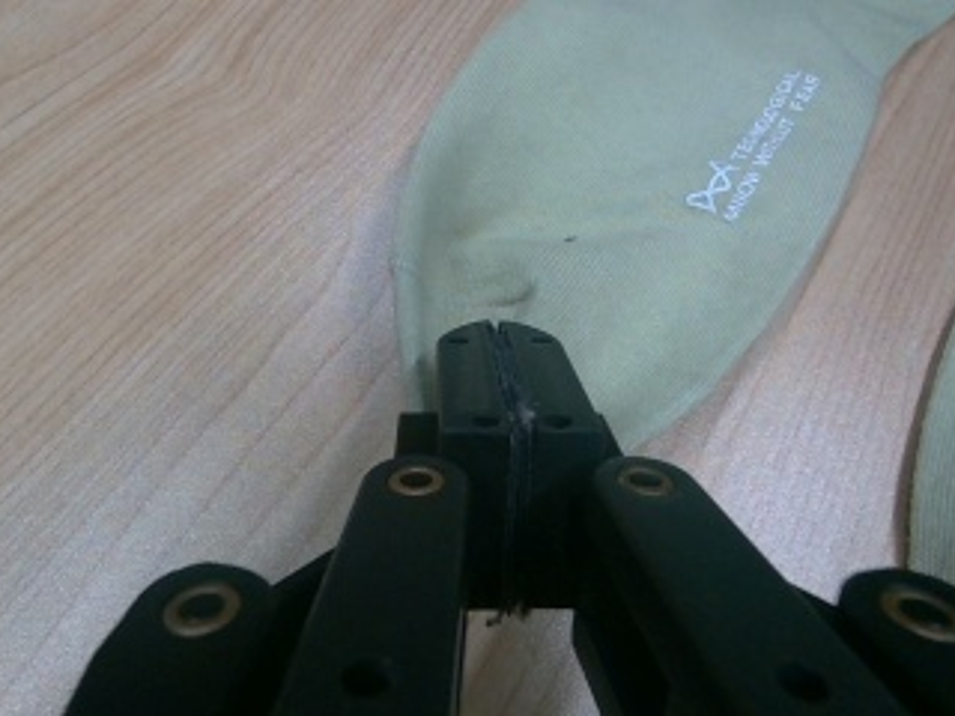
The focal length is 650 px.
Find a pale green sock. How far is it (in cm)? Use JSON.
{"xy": [631, 171], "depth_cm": 12.0}
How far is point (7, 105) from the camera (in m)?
0.143
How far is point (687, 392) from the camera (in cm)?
11.2
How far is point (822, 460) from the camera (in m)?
0.111
